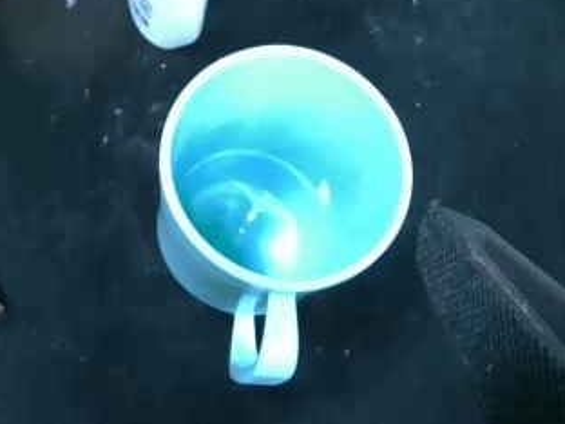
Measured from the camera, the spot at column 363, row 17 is 318 mm away.
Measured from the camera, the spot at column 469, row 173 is 306 mm away.
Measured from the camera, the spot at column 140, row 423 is 234 mm away.
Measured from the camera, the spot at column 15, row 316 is 236 mm away.
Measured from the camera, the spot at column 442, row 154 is 306 mm away.
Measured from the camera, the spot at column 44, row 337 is 236 mm away.
